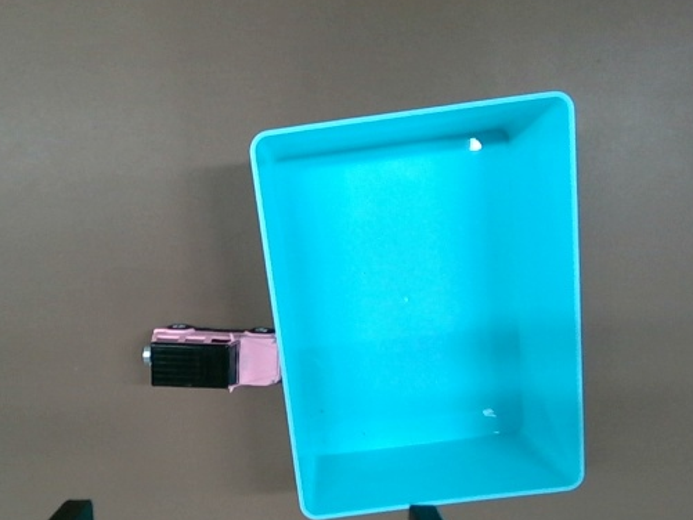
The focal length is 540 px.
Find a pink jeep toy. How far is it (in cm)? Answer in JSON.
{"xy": [187, 357], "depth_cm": 48.1}
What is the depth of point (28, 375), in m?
0.534
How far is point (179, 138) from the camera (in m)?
0.491
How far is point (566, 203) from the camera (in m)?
0.408
